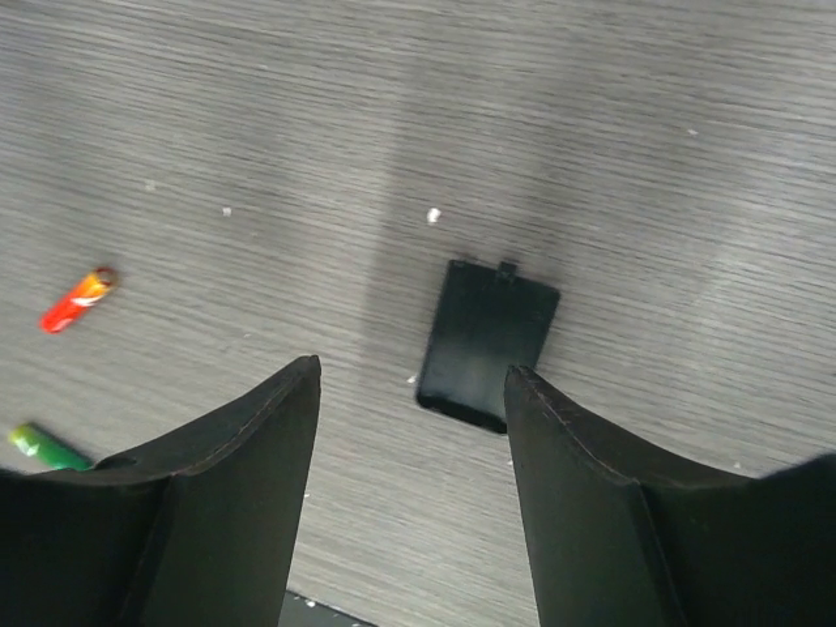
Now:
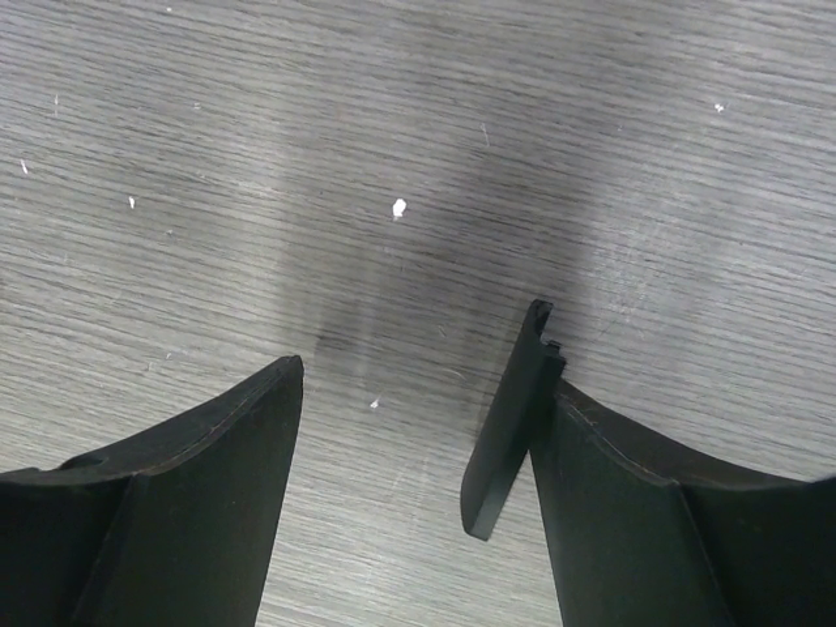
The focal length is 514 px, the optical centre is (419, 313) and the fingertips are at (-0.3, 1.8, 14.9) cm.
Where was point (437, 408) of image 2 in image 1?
[464, 384]
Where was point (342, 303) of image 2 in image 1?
[387, 293]
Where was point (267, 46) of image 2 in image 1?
[334, 91]
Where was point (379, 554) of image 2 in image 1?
[412, 515]
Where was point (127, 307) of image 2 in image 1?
[217, 295]
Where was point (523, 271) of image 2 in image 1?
[533, 266]
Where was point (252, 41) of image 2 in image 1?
[323, 87]
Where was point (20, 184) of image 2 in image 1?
[146, 198]
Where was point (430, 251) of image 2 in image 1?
[458, 250]
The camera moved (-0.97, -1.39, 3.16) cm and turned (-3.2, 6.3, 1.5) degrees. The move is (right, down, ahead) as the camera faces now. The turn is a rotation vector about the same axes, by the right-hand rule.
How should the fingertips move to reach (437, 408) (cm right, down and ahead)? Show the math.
In image 1: (464, 384)
Lens distortion: small
Without the rotation = (464, 384) rotated by (3.2, -6.3, -1.5) degrees = (409, 354)
Shift in y = 354 - 408 = -54 px
Pixels from centre = 354 - 313 = 41 px
Depth = (focal length * move down - pixels from centre * move ahead) / shift = (514 * (-1.39) - 41 * 3.16) / (-54) = (-714.46 - 129.56) / (-54) = -844.02 / (-54) = 15.6 cm
Right of the camera = (x - centre x) * depth / focal length = (437 - 419) * 15.6 / 514 = 0.5 cm
Down from the camera = (y - centre y) * depth / focal length = (408 - 313) * 15.6 / 514 = 2.9 cm
From the fingertips = (right, down, depth) - fingertips = (0.5, 2.9, 15.6) - (-0.3, 1.8, 14.9) = (0.8, 1.1, 0.7) cm
Between the fingers? maybe
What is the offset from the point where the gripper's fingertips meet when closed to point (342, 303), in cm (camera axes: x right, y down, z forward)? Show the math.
In image 1: (387, 293)
Lens distortion: small
Without the rotation = (387, 293) rotated by (3.2, -6.3, -1.5) degrees = (328, 265)
Shift in y = 265 - 303 = -38 px
Pixels from centre = 265 - 313 = -48 px
Depth = (focal length * move down - pixels from centre * move ahead) / shift = (514 * (-1.39) - (-48) * 3.16) / (-38) = (-714.46 - (-151.68)) / (-38) = -562.78 / (-38) = 14.8 cm
Right of the camera = (x - centre x) * depth / focal length = (342 - 419) * 14.8 / 514 = -2.2 cm
Down from the camera = (y - centre y) * depth / focal length = (303 - 313) * 14.8 / 514 = -0.3 cm
From the fingertips = (right, down, depth) - fingertips = (-2.2, -0.3, 14.8) - (-0.3, 1.8, 14.9) = (-1.9, -2.1, -0.1) cm
Between the fingers? maybe
